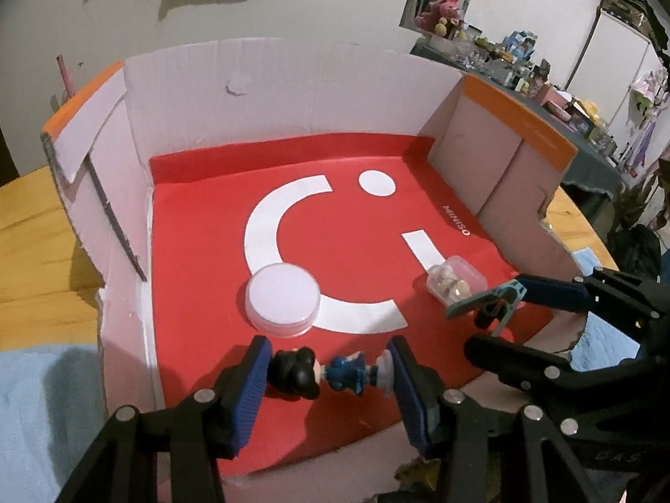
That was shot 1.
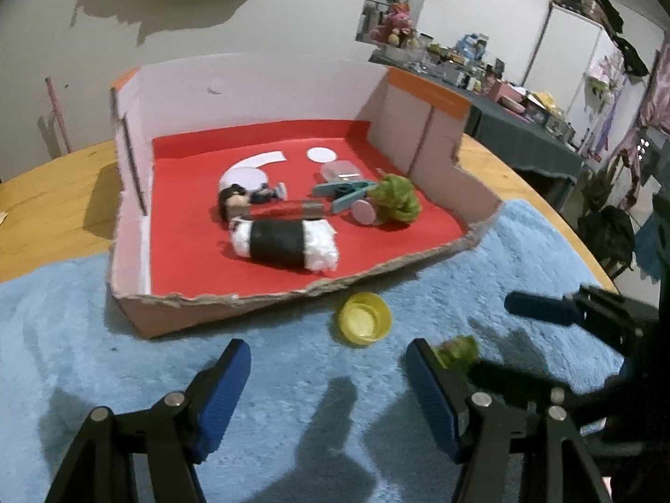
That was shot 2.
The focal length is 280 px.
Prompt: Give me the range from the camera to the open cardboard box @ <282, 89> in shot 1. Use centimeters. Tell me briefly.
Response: About 16.5cm from the camera.

